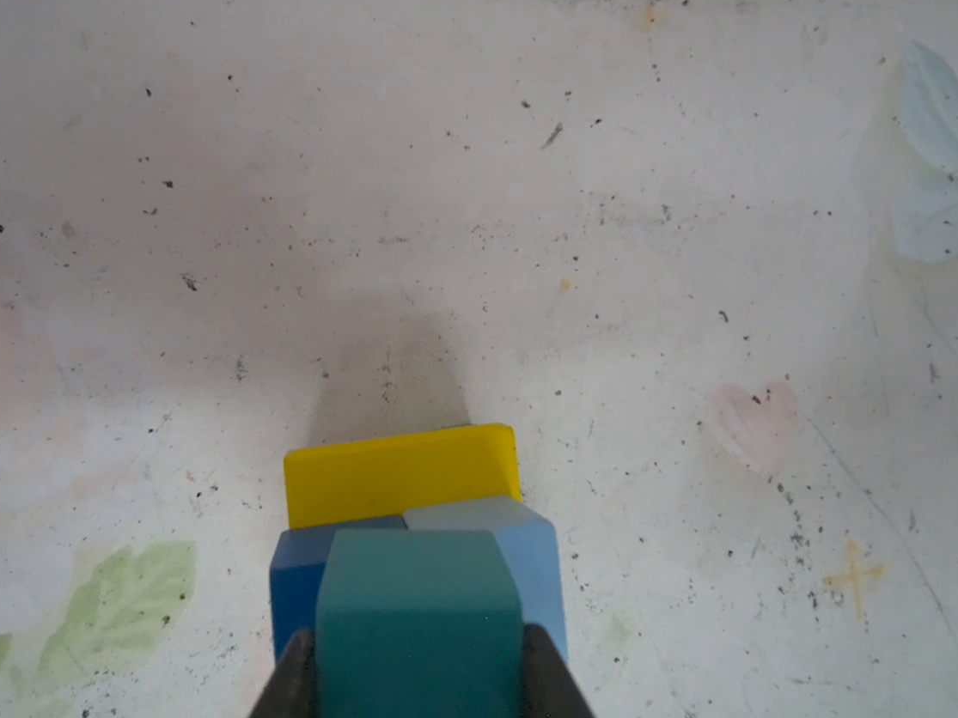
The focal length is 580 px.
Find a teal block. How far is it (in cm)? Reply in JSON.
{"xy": [420, 603], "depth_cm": 8.5}
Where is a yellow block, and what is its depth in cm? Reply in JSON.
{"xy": [369, 477], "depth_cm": 14.8}
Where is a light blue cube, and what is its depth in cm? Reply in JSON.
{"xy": [523, 535], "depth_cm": 12.2}
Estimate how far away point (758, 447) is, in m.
0.213
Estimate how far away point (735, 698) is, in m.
0.206
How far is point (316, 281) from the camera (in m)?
0.193
